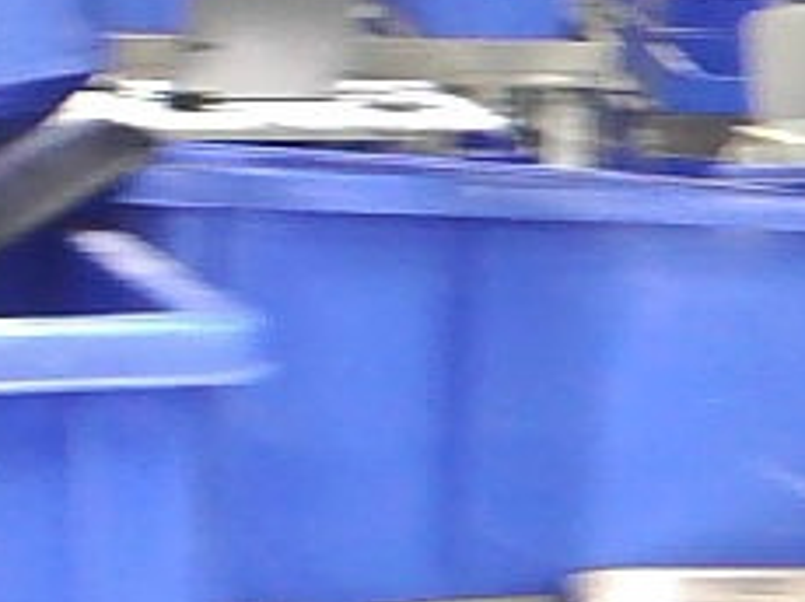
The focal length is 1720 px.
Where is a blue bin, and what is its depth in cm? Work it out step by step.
Position in the image: (547, 376)
Endpoints: (662, 563), (673, 185)
Size in the image = √((673 − 662)² + (563 − 185)²) = 378 px
Physical size ≈ 15.3 cm
Distance = focal length × physical size ÷ size in the image = 1720 × 15.3 ÷ 378 = 69.6 cm
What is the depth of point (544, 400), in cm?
67.4
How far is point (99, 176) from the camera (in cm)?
65.9
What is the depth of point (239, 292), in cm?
65.4
